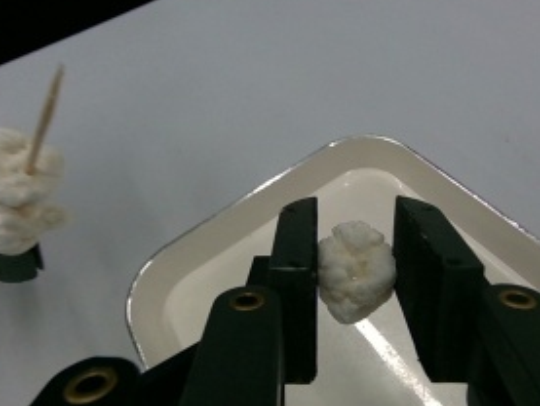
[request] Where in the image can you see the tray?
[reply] column 201, row 254
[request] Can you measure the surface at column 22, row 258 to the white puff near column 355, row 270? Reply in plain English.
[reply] My estimate is 159mm.
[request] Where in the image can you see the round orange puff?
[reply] I'd need a view that shows the round orange puff, and this one doesn't.
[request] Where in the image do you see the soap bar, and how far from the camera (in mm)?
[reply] I can't spot any soap bar.
